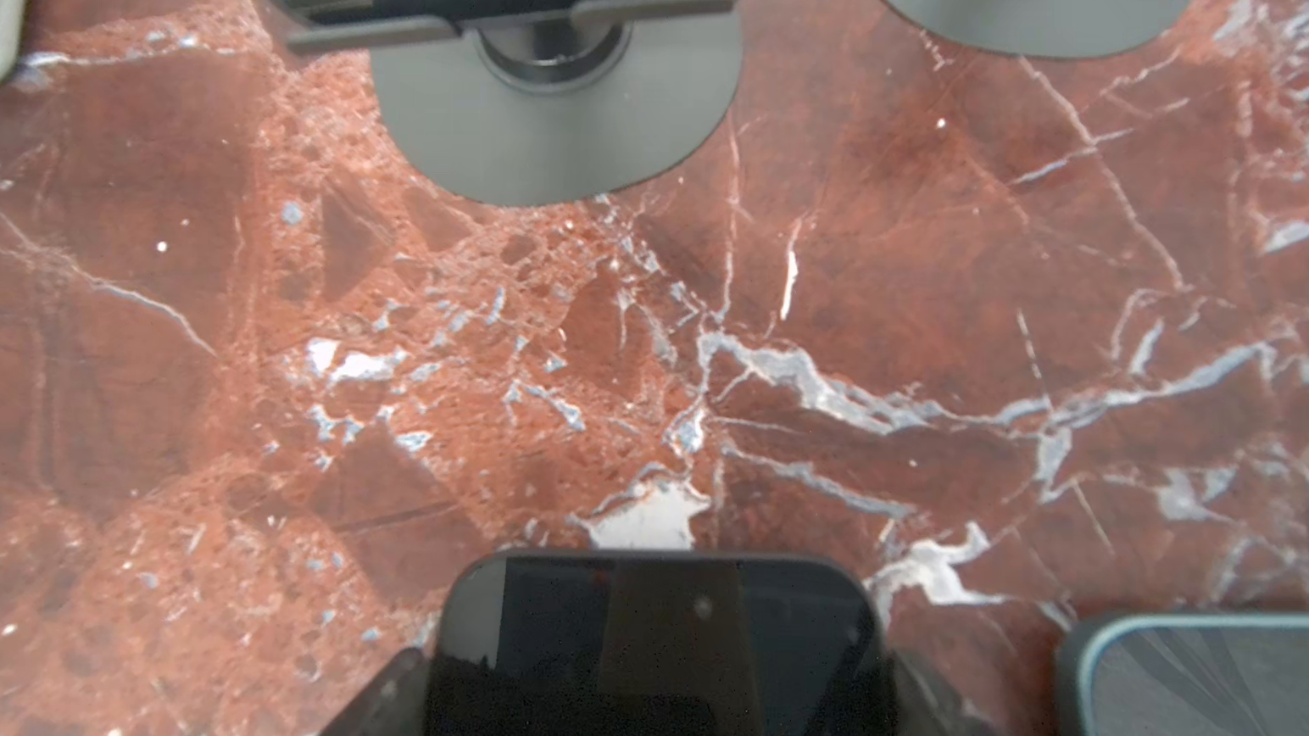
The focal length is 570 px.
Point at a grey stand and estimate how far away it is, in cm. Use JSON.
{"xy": [554, 110], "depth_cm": 12.4}
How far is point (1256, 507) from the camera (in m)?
0.10
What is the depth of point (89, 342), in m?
0.11
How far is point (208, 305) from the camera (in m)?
0.12
